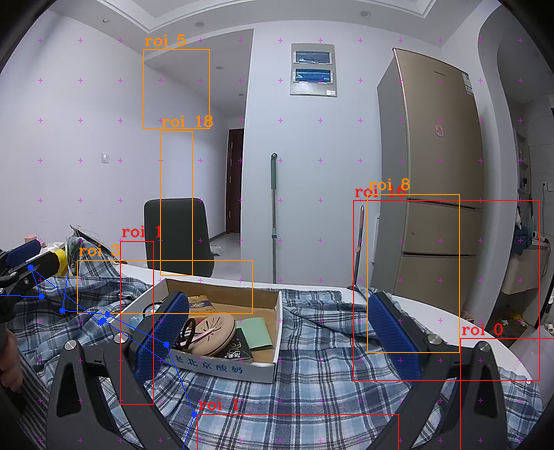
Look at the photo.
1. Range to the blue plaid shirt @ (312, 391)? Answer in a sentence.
The image puts the blue plaid shirt @ (312, 391) at a depth of 19.9 centimetres.
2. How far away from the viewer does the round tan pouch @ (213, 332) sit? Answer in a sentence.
The distance from the camera to the round tan pouch @ (213, 332) is 24.9 centimetres.
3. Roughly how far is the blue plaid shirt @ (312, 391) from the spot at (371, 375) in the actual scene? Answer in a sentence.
The vector from the blue plaid shirt @ (312, 391) to the spot at (371, 375) has a length of 8.5 centimetres.
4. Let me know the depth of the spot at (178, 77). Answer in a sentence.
Along the camera's viewing axis, the spot at (178, 77) is 202.8 centimetres out.
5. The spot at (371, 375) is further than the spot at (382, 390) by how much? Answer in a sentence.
In this image, the spot at (371, 375) is behind the spot at (382, 390) by roughly 3.9 centimetres.
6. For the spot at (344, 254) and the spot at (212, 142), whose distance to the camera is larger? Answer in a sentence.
Between the spot at (344, 254) and the spot at (212, 142), the one lying at greater depth is the spot at (212, 142).
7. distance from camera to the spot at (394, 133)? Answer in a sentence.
In camera coordinates, the spot at (394, 133) has a depth of 95.5 centimetres.
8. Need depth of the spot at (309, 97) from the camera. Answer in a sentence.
The camera depth at the spot at (309, 97) is 126.1 centimetres.
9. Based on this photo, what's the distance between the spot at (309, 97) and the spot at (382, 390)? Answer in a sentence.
The Euclidean distance from the spot at (309, 97) to the spot at (382, 390) measures 156.3 centimetres.
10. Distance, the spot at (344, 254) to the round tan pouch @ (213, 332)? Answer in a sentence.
The 3D distance between the spot at (344, 254) and the round tan pouch @ (213, 332) comes to 128.7 centimetres.
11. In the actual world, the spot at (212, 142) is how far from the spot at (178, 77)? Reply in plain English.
Straight-line distance, the spot at (212, 142) to the spot at (178, 77): 148.4 centimetres.
